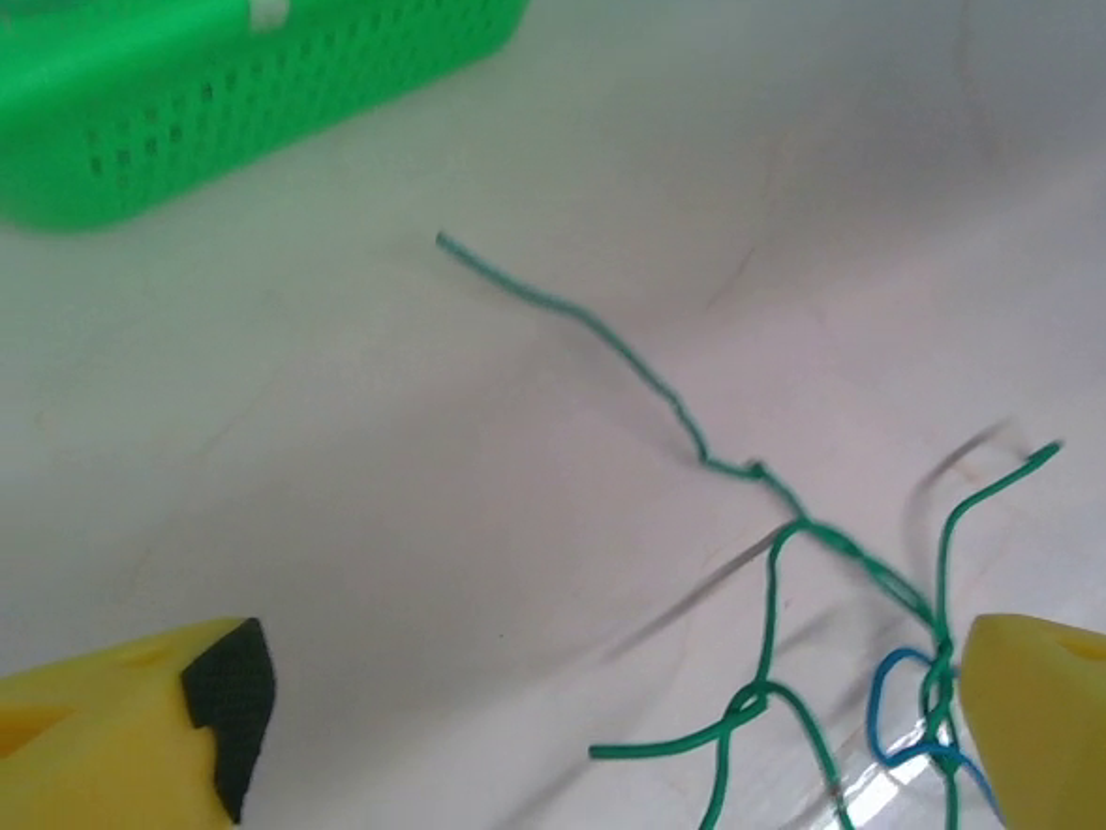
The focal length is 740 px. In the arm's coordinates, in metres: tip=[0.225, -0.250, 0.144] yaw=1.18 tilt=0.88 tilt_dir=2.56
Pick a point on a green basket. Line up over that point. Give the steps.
Green basket: pixel (169, 55)
Where the gripper would land: (515, 680)
Error right in the image ≈ -0.087 m
Error up in the image ≈ 0.119 m
Image right, in the arm's axes = (cos(yaw), sin(yaw)) = (cos(1.18), sin(1.18)) = (0.381, 0.925)
Image up, in the arm's axes = (-sin(yaw), cos(yaw)) = (-0.925, 0.381)
Move = error right · image right + error up · image up = -0.087 · (0.381, 0.925) + 0.119 · (-0.925, 0.381) = (-0.143, -0.035) m
Goal = tip + move = (0.225, -0.250) + (-0.143, -0.035) = (0.082, -0.285) m
Length of the move = √((-0.143)² + (-0.035)²) = 0.147 m
Already lined up (within 0.02 m)? 0.147 ≥ 0.02, so no
